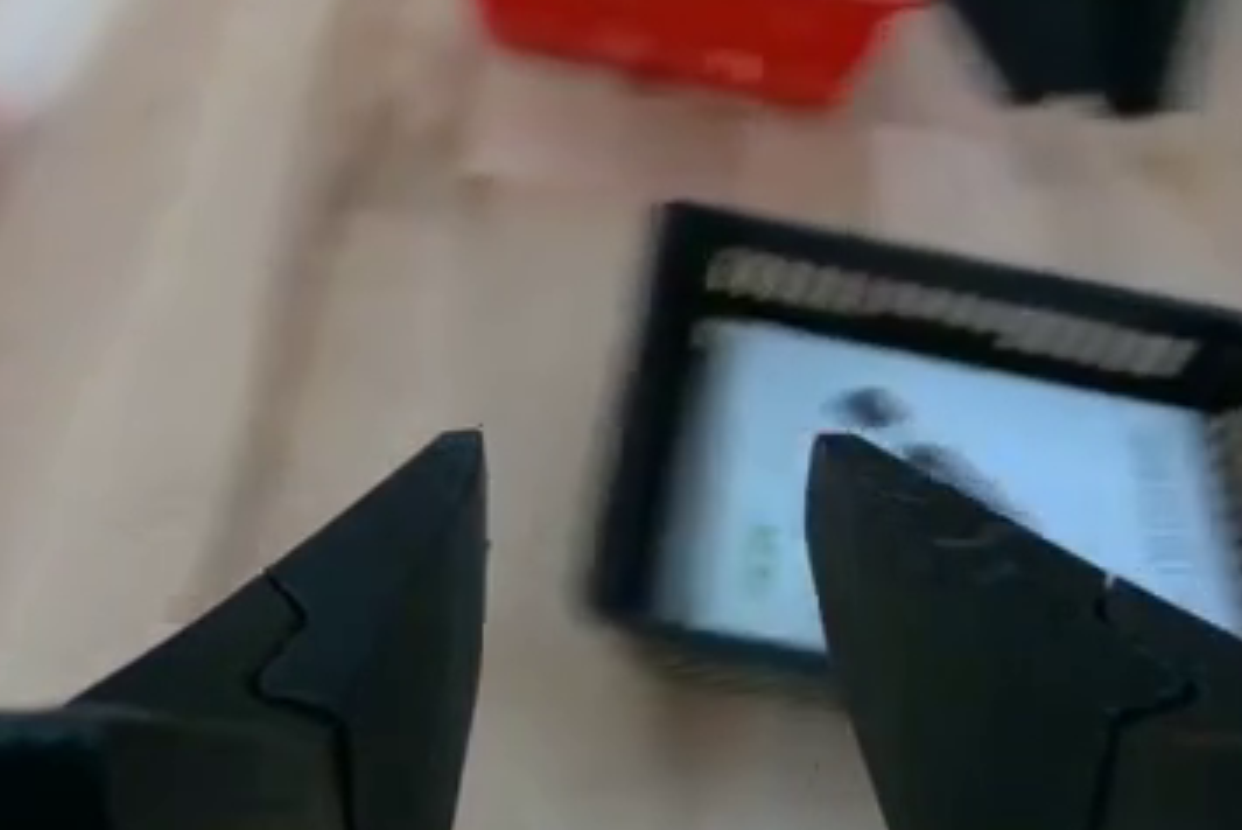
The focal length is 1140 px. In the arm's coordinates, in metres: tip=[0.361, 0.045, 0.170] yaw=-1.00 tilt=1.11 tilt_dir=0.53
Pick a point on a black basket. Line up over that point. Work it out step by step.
Black basket: at (624, 450)
Spot straight below the gripper: below the image
Gap right in the image ≈ 0.012 m
Gap up in the image ≈ 0.082 m
Image right, in the arm's axes = (cos(yaw), sin(yaw)) = (cos(-1.00), sin(-1.00)) = (0.540, -0.841)
Image up, in the arm's axes = (-sin(yaw), cos(yaw)) = (0.841, 0.540)
Move = gap right · image right + gap up · image up = 0.012 · (0.540, -0.841) + 0.082 · (0.841, 0.540) = (0.075, 0.034) m
New position = tip + move = (0.361, 0.045) + (0.075, 0.034) = (0.436, 0.079) m
Distance to move = √(0.075² + 0.034²) = 0.082 m
Lined up to begin with (within 0.02 m)? 0.082 ≥ 0.02, so no
